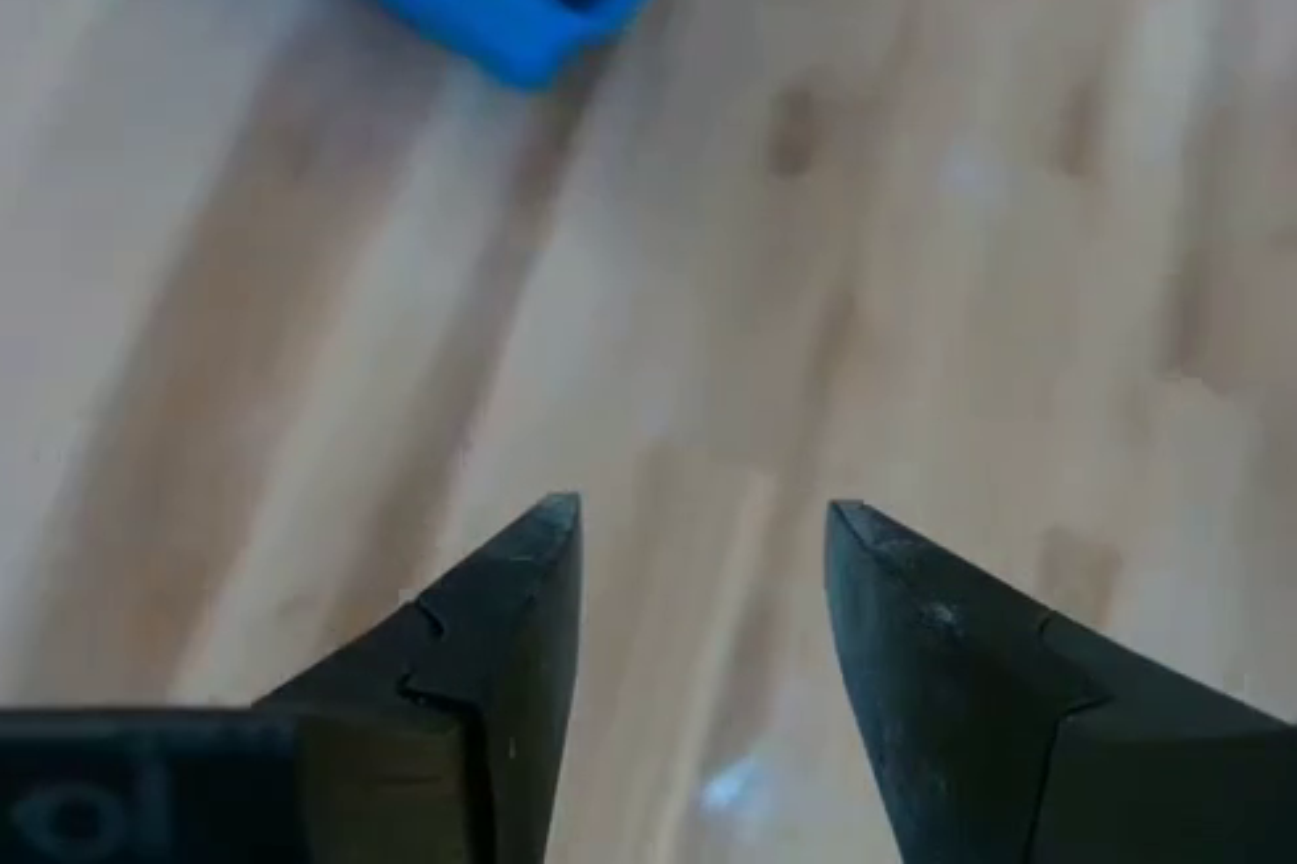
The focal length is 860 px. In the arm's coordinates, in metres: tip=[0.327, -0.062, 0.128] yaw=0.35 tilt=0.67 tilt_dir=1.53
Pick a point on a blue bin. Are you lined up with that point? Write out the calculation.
Blue bin: at (487, 14)
Where the gripper would land if it went straight down: (538, 588)
Offset right in the picture ≈ -0.026 m
Offset up in the picture ≈ 0.138 m
Picture right, in the arm's axes = (cos(yaw), sin(yaw)) = (cos(0.35), sin(0.35)) = (0.939, 0.343)
Picture up, in the arm's axes = (-sin(yaw), cos(yaw)) = (-0.343, 0.939)
Move = offset right × picture right + offset up × picture up = -0.026 × (0.939, 0.343) + 0.138 × (-0.343, 0.939) = (-0.072, 0.121) m
Target = tip + move = (0.327, -0.062) + (-0.072, 0.121) = (0.255, 0.059) m
Length of the move = √((-0.072)² + 0.121²) = 0.141 m
Lined up (within 0.02 m)? 0.141 ≥ 0.02, so no
